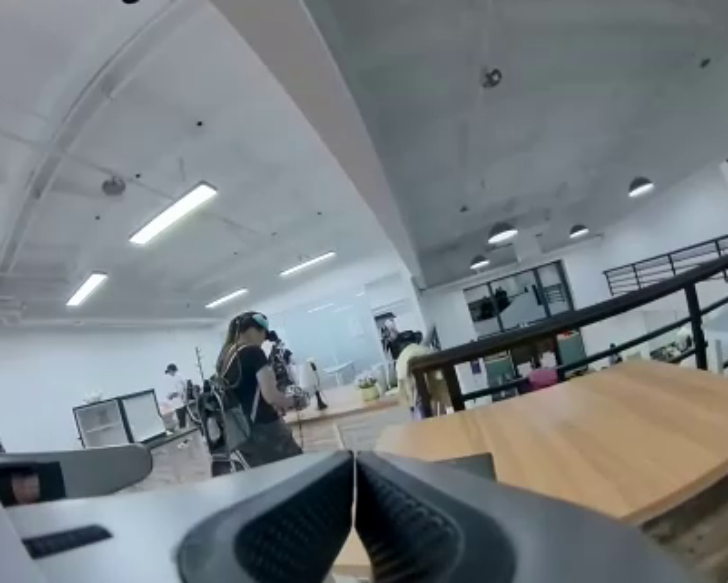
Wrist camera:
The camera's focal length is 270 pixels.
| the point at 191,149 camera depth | 263 cm |
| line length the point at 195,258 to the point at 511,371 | 796 cm |
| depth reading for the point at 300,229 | 536 cm |
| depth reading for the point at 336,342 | 579 cm |
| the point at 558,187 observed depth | 515 cm |
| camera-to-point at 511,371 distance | 658 cm |
